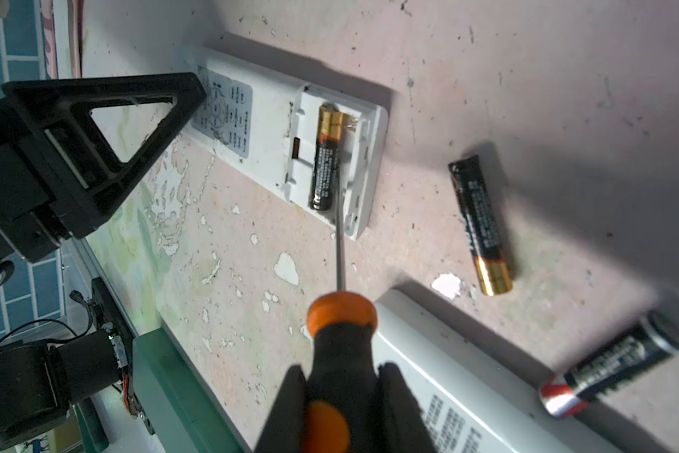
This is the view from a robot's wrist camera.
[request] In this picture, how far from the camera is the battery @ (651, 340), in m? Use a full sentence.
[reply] The battery @ (651, 340) sits 0.094 m from the camera.
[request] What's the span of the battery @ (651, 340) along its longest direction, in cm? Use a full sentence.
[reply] Based on the photo, the length of the battery @ (651, 340) is estimated at 4.2 cm.
